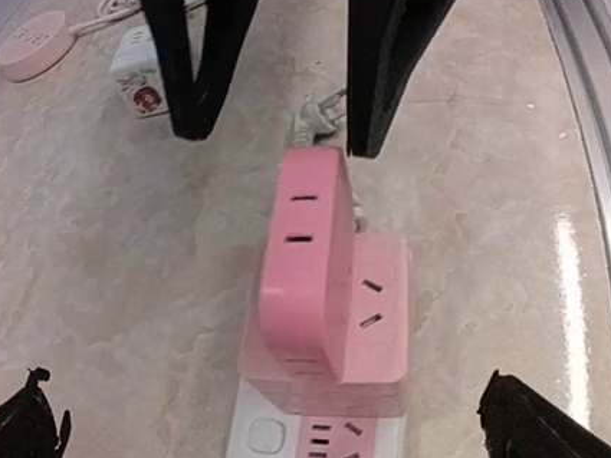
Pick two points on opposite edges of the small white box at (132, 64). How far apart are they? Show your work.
Real size ≈ 7.5 cm
Edges: (126, 31), (143, 117)
Size in the image = √((143 − 126)² + (117 − 31)²) = 88 px
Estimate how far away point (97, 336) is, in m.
0.298
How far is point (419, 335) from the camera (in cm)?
24.3
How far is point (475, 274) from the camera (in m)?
0.254
